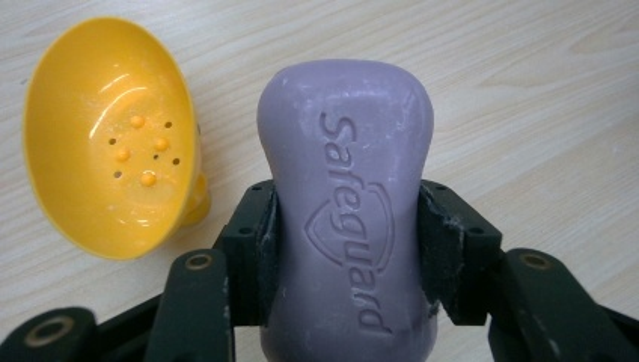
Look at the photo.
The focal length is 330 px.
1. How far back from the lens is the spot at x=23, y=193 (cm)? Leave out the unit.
19.0
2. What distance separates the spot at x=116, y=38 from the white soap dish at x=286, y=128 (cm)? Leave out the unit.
White soap dish not visible.
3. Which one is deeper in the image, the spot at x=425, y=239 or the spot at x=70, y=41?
spot at x=70, y=41
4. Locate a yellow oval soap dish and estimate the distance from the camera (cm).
x=113, y=136, 18.1 cm
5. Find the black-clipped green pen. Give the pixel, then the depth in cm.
Black-clipped green pen not visible.
